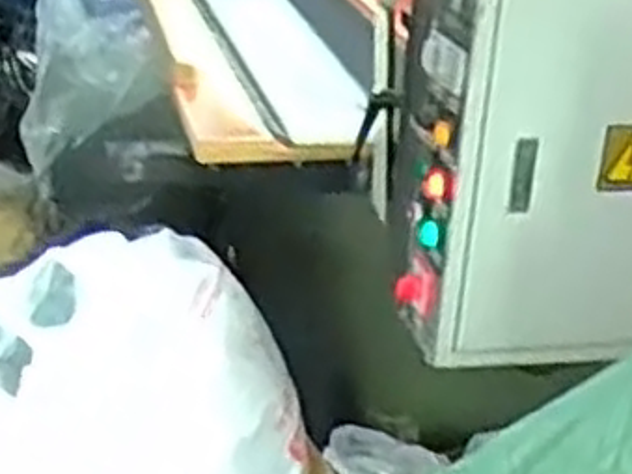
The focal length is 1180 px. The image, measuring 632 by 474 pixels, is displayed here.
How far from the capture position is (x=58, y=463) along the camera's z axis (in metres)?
1.517

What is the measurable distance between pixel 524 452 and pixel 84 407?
2.460 ft

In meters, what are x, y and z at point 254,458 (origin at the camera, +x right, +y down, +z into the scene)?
(-0.083, 0.298, 1.576)

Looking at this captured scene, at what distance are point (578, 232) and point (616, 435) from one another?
55.0 cm

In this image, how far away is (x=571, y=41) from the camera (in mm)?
1280

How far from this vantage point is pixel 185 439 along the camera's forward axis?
5.083 feet

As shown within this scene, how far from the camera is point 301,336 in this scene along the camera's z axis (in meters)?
2.226

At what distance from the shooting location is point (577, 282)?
4.664 feet

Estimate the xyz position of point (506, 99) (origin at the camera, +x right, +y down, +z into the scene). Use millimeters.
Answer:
(202, -145, 1298)

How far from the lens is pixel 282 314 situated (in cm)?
222.0

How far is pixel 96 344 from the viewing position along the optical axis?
1.567m

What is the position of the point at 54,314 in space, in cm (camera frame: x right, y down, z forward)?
(-37.8, 11.2, 168.6)

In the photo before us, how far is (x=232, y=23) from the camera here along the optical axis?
2.376 metres

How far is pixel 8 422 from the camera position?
5.032 feet
